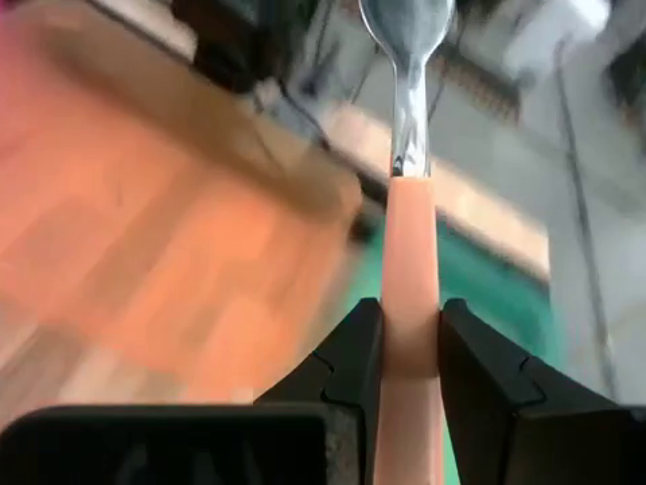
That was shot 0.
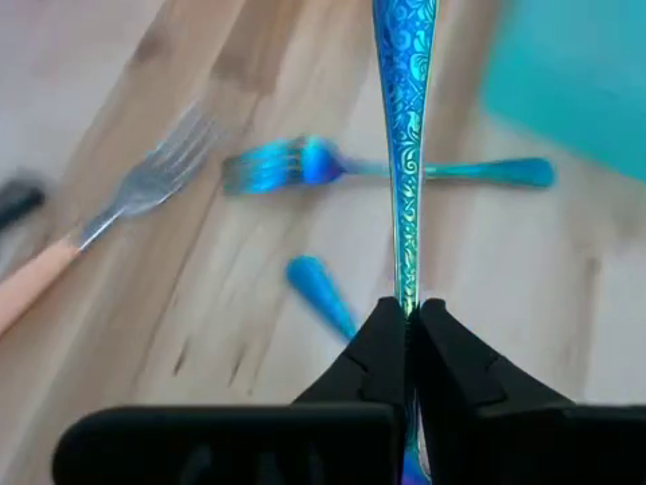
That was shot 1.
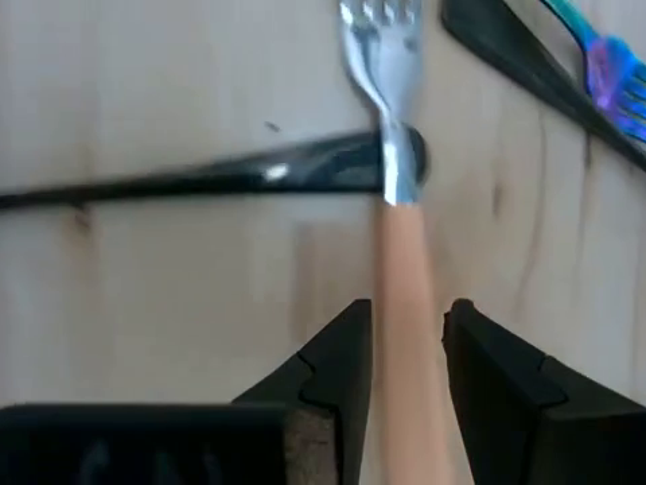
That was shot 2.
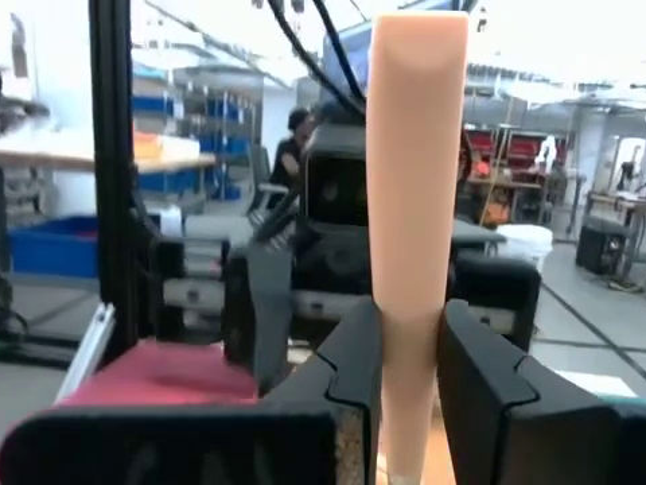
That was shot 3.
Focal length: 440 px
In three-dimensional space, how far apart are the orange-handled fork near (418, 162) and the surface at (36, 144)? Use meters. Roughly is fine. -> 2.6
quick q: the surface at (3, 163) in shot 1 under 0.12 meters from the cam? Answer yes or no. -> No.
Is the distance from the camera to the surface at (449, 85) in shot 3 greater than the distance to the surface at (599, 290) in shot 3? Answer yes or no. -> No.
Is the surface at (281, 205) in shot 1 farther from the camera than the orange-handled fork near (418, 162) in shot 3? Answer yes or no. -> Yes.
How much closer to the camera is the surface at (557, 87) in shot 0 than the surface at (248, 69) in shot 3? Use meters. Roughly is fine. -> 1.8
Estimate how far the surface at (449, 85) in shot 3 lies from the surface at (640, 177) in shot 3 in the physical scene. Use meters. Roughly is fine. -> 5.7
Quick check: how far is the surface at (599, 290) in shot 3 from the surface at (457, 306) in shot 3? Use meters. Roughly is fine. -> 4.5
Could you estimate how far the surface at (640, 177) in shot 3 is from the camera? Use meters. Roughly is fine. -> 4.5
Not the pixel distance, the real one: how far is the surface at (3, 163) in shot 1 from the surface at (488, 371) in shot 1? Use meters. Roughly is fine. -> 0.3
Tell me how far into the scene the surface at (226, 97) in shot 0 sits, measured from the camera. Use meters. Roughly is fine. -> 0.4
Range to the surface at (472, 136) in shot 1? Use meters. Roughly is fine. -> 0.3
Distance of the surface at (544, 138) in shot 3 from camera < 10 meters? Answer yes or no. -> Yes.
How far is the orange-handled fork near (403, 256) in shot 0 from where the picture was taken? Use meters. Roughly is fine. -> 0.1
